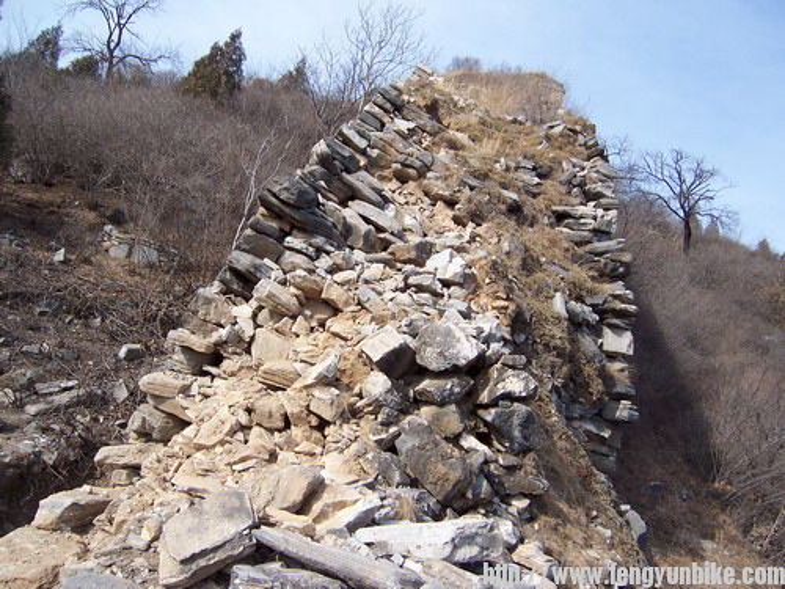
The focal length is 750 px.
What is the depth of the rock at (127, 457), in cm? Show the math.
Endpoints: (97, 451), (157, 451)
Real size ≈ 32.5 cm
Size in the image = 157 - 97 = 60 px
Depth = focal length · real size / size in the image = 750 · 32.5 / 60 = 406.2 cm
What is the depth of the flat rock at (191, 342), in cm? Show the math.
Endpoints: (168, 333), (215, 348)
Real size ≈ 37.7 cm
Size in the image = √((215 - 168)² + (348 - 333)²) = 49 px
Depth = focal length · real size / size in the image = 750 · 37.7 / 49 = 577.0 cm
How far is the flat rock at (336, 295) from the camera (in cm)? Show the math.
Endpoints: (323, 285), (353, 306)
Real size ≈ 27.1 cm
Size in the image = √((353 - 323)² + (306 - 285)²) = 37 px
Depth = focal length · real size / size in the image = 750 · 27.1 / 37 = 549.3 cm
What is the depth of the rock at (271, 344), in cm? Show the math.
Endpoints: (250, 346), (292, 346)
Real size ≈ 27.8 cm
Size in the image = 292 - 250 = 42 px
Depth = focal length · real size / size in the image = 750 · 27.8 / 42 = 496.4 cm
